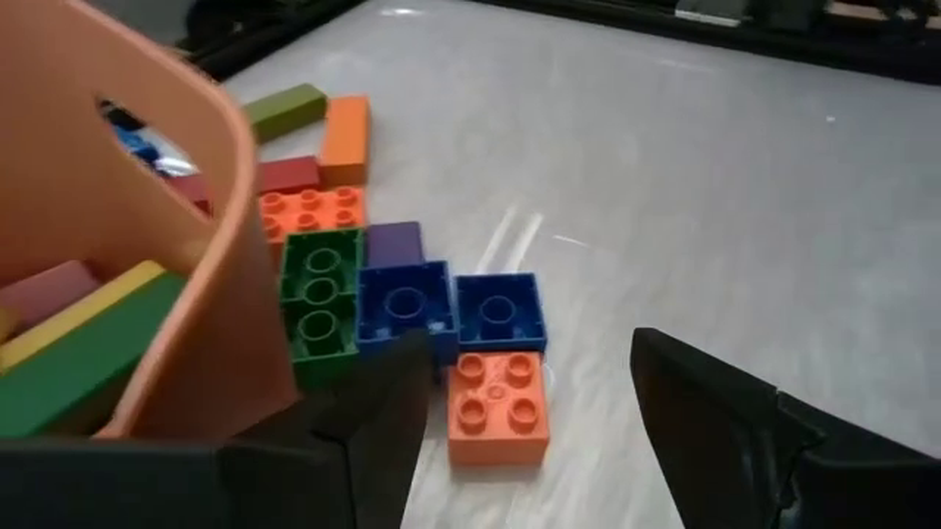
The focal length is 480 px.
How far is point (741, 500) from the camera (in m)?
0.066
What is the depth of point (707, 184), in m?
0.268
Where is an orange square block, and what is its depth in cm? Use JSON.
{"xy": [497, 419], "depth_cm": 15.0}
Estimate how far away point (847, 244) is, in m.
0.237
